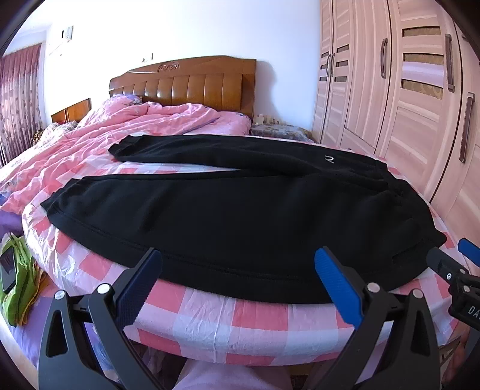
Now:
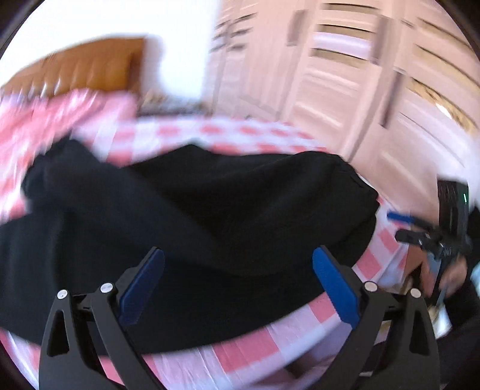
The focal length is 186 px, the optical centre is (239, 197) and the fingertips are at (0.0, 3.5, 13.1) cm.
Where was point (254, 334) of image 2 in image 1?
[275, 307]
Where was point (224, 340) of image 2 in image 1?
[248, 299]
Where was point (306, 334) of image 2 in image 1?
[319, 330]
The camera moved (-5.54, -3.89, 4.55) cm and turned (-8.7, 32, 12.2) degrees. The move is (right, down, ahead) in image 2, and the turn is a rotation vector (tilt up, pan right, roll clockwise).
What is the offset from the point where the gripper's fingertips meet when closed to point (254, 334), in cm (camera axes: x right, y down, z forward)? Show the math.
Same point in image 1: (275, 307)
Lens distortion: too large to triangulate
Depth: about 13.7 cm
Right of the camera: about 1.4 cm
Down from the camera: about 12.7 cm
Offset = (right, down, depth) - fingertips = (1.4, 12.7, 13.7) - (0.0, 3.5, 13.1) = (1.4, 9.2, 0.6) cm
Between the fingers? no
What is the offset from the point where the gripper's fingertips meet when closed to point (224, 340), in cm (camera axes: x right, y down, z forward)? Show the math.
Same point in image 1: (248, 299)
Lens distortion: too large to triangulate
Depth: about 12.7 cm
Right of the camera: about -1.3 cm
Down from the camera: about 12.5 cm
Offset = (right, down, depth) - fingertips = (-1.3, 12.5, 12.7) - (0.0, 3.5, 13.1) = (-1.3, 9.0, -0.4) cm
Between the fingers? no
